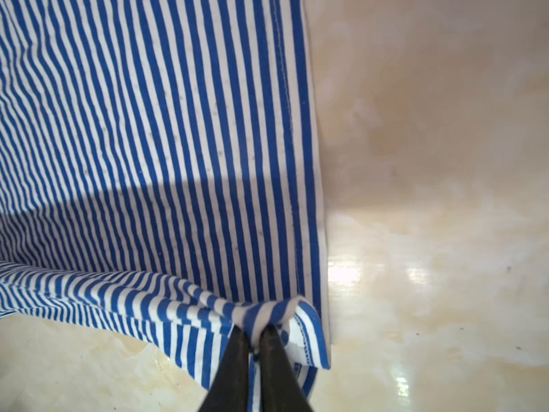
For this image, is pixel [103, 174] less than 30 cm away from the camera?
yes
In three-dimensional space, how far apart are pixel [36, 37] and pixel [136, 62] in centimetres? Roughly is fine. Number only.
8
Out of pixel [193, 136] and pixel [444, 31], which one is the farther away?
pixel [193, 136]
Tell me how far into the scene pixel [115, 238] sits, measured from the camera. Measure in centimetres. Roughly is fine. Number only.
17
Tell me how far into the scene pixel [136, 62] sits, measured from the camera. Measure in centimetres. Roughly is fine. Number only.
13
